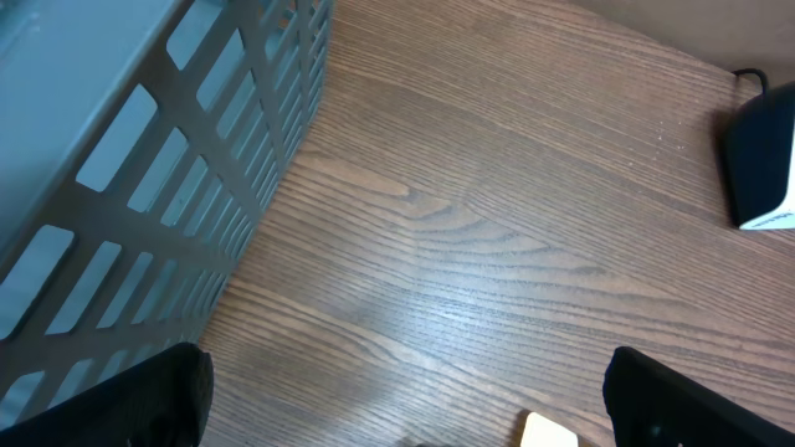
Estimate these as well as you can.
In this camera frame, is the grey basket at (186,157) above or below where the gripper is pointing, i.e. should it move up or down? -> Should be up.
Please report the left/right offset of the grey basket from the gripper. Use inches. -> I'd say 2.7 inches left.
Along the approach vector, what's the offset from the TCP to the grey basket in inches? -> I'd say 2.3 inches.
